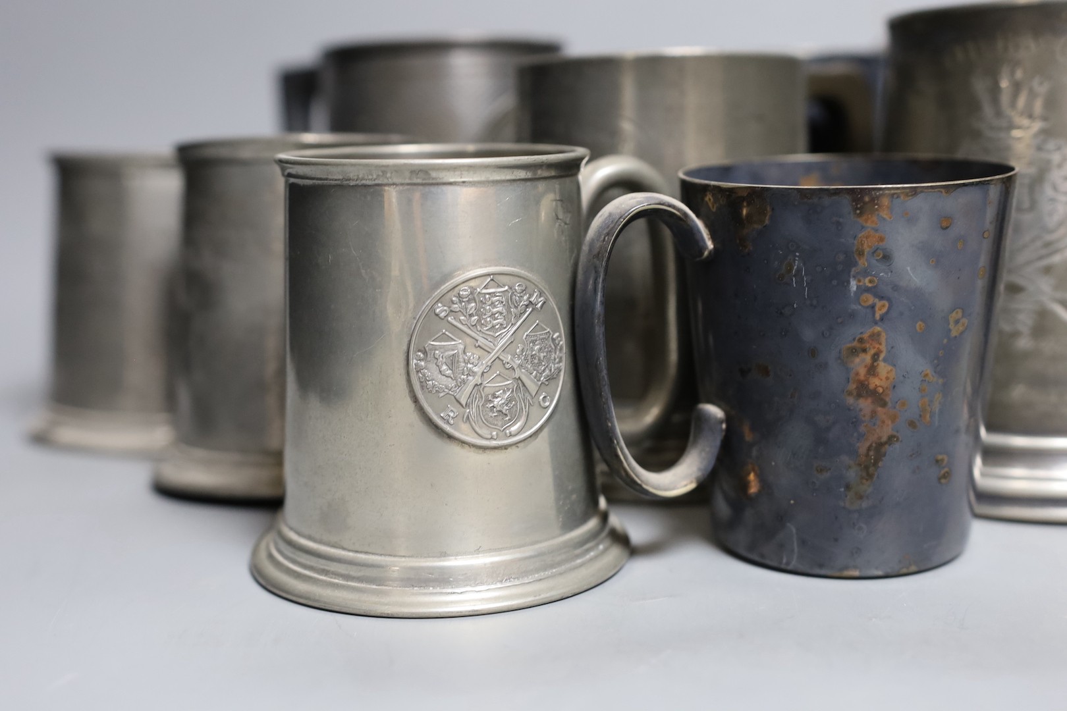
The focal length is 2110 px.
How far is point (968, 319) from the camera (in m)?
0.561
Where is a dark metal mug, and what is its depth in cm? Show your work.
Position in the image: (828, 351)
Edges: (815, 159), (841, 575)
Size in pixels = √((841 − 815)² + (575 − 159)²) = 417 px
Real size ≈ 11.1 cm
Distance from the camera = focal length × real size ÷ size in pixels = 2110 × 11.1 ÷ 417 = 56.2 cm
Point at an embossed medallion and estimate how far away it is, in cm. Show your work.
Position in the image: (489, 357)
Edges: (480, 445), (497, 270)
Size in pixels = √((497 − 480)² + (445 − 270)²) = 176 px
Real size ≈ 4.6 cm
Distance from the camera = focal length × real size ÷ size in pixels = 2110 × 4.6 ÷ 176 = 55.1 cm
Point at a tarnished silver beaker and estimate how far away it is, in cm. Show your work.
Position in the image: (112, 302)
Edges: (103, 449), (120, 155)
Size in pixels = √((120 − 103)² + (449 − 155)²) = 294 px
Real size ≈ 9.9 cm
Distance from the camera = focal length × real size ÷ size in pixels = 2110 × 9.9 ÷ 294 = 71.1 cm
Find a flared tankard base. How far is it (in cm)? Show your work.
Position in the image: (438, 573)
Edges: (258, 580), (620, 567)
Size in pixels = √((620 − 258)² + (580 − 567)²) = 362 px
Real size ≈ 9.5 cm
Distance from the camera = focal length × real size ÷ size in pixels = 2110 × 9.5 ÷ 362 = 55.4 cm
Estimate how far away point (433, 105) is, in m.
0.726
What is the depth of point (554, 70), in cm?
63.8
